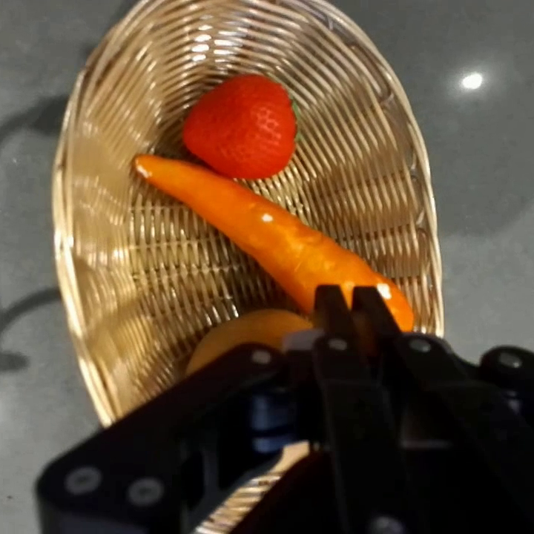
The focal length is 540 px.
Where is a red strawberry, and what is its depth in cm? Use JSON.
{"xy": [242, 127], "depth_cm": 21.8}
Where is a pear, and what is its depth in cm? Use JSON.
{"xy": [244, 328], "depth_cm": 22.2}
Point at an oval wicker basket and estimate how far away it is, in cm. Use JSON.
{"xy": [104, 244], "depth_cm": 21.7}
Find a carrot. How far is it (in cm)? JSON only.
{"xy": [259, 225], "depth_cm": 23.2}
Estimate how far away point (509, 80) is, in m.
0.328
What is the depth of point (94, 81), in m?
0.182
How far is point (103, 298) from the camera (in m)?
0.209
